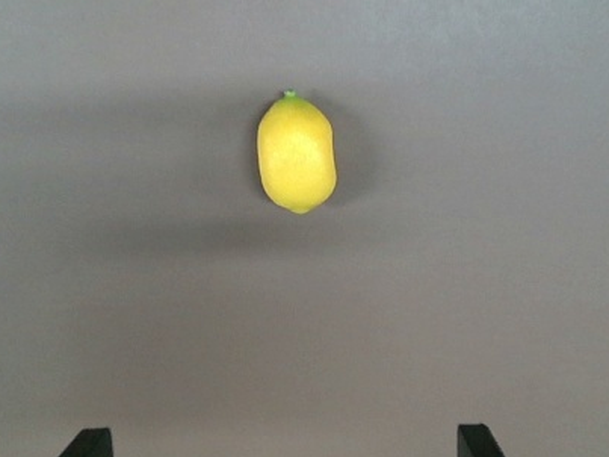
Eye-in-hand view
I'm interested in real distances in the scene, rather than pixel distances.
[request] Tell me how far it is between the point at (189,61) and the point at (150,268).
[reply] 18.2 centimeters
[request] What depth does the camera see the point at (67,353) at?
[reply] 55.2 centimeters
[request] How far does the point at (581,404) lie from the point of view of this shot?
[reply] 52.7 centimeters
[request] Order the point at (189,61) and the point at (327,406) by distance to the camera: which is closest?
[reply] the point at (189,61)
